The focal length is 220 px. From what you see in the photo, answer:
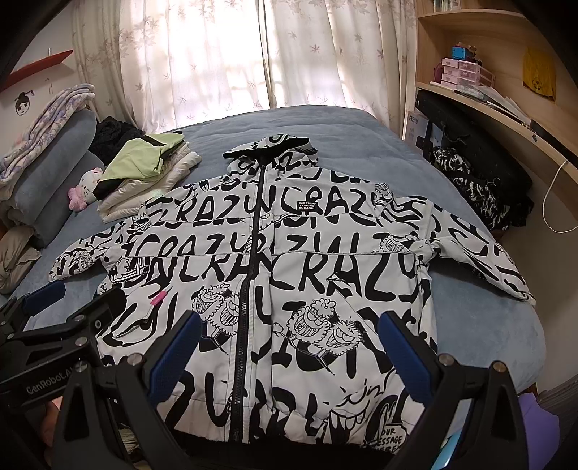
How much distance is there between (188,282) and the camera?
0.337 metres

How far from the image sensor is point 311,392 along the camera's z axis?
0.200 m

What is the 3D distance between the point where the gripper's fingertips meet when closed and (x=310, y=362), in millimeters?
136

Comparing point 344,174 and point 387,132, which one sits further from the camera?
point 387,132

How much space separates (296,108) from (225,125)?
0.431 metres

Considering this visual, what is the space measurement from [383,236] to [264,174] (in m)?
0.357

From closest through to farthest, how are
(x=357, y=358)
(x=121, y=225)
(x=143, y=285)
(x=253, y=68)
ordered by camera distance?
(x=357, y=358)
(x=143, y=285)
(x=121, y=225)
(x=253, y=68)

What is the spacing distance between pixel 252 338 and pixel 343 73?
4.727 ft

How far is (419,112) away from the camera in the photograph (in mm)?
954

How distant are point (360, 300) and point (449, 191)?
1.544ft

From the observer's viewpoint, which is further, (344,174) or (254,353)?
(344,174)

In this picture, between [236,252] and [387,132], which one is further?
[387,132]

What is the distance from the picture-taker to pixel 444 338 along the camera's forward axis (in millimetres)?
240

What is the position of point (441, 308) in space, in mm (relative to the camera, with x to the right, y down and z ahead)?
(231, 91, 273)

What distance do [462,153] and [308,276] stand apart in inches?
37.50

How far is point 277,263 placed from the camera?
378 millimetres

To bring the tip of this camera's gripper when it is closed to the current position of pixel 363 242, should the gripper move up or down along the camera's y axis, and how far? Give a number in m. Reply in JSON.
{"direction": "up", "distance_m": 0.048}

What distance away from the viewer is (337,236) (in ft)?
1.318

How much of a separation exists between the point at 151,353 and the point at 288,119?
1.142 metres

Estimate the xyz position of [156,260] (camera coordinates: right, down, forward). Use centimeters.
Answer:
(-27.2, 2.4, 39.5)

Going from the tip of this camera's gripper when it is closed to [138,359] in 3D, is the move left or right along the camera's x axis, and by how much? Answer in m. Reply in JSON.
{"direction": "left", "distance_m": 0.061}

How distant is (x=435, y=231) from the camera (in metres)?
0.394

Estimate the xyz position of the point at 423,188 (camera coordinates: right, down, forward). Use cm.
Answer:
(36.2, -16.2, 50.9)

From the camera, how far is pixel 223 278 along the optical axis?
35.0 centimetres

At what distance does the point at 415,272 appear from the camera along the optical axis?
318 millimetres

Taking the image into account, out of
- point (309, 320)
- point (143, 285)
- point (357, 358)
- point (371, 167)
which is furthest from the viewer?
point (371, 167)

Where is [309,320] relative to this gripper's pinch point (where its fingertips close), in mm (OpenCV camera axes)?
(26, 60, 159)
